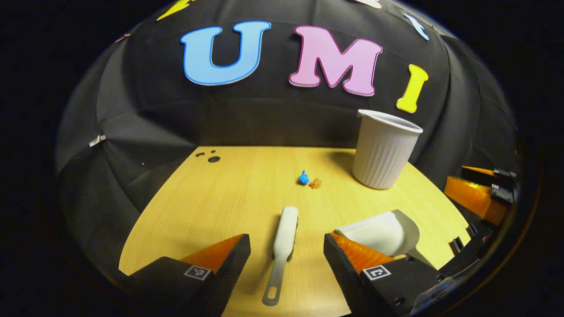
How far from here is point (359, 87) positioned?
19.84 inches

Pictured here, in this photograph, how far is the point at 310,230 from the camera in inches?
12.95

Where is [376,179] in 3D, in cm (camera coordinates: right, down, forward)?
(31.2, 7.3, 44.1)

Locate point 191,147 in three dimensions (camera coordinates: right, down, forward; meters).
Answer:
(-0.444, -0.069, 0.677)

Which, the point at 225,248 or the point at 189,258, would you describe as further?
the point at 225,248

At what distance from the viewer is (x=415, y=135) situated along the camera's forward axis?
315 mm

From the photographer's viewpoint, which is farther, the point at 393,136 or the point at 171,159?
the point at 171,159

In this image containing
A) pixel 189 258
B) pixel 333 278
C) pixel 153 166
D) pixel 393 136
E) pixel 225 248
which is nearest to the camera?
pixel 189 258

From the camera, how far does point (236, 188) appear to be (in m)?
0.464

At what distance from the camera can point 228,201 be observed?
412 millimetres

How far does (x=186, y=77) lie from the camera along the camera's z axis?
43.8 cm

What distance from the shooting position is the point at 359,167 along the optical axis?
1.598ft

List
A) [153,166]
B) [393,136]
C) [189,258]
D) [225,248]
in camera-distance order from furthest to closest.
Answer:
1. [153,166]
2. [393,136]
3. [225,248]
4. [189,258]

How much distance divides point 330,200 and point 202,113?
0.605m

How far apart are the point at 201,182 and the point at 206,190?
0.183 ft

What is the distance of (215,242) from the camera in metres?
0.281

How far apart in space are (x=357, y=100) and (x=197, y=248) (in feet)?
2.510

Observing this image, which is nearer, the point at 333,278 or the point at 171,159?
the point at 333,278

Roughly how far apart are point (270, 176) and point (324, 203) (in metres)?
0.210

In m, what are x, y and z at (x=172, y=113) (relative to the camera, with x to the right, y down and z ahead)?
(-0.478, -0.230, 0.530)

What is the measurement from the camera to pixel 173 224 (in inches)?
12.05

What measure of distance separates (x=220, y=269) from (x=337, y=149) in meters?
0.752

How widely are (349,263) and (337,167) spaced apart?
53.6 centimetres
